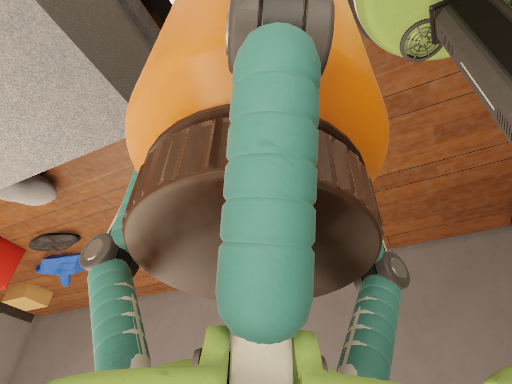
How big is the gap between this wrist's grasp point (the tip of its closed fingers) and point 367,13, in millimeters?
1059

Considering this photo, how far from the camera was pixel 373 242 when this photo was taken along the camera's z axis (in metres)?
0.085

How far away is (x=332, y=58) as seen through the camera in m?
0.086

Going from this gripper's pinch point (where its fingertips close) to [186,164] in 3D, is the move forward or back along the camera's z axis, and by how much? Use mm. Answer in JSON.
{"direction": "back", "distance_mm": 58}

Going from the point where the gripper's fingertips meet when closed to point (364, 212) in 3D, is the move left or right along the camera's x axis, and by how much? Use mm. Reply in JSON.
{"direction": "right", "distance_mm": 24}

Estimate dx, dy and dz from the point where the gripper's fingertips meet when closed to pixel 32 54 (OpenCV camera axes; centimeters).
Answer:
(-50.4, -28.5, 62.2)

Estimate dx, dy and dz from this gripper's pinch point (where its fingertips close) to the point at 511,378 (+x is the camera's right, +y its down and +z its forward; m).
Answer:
(0.227, 0.191, 0.168)

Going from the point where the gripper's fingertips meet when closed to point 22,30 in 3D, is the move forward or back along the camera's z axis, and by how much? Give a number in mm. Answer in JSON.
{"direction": "forward", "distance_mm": 581}

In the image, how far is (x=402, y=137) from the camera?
5.426 feet

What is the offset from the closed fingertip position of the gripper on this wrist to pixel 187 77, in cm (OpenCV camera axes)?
(-1.8, -0.5, -4.2)

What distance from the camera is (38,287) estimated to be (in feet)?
10.302

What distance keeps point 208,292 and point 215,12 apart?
8.6 cm

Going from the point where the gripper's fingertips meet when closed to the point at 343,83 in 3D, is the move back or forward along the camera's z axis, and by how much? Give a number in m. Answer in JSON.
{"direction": "back", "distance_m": 0.041}

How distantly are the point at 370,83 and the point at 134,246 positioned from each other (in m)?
0.079

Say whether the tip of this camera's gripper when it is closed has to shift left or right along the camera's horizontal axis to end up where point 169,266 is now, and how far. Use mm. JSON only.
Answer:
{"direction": "left", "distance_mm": 26}

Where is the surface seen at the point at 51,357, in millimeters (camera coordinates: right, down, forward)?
(-2036, 1648, 3321)

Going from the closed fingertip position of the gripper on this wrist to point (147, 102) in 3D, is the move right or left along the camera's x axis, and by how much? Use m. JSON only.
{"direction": "left", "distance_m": 0.031}

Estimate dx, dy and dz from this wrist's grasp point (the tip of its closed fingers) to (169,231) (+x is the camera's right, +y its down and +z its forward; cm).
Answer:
(-2.2, 3.5, -4.5)

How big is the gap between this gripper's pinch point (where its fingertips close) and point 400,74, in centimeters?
147.8

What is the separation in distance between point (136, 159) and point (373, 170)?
0.259 feet
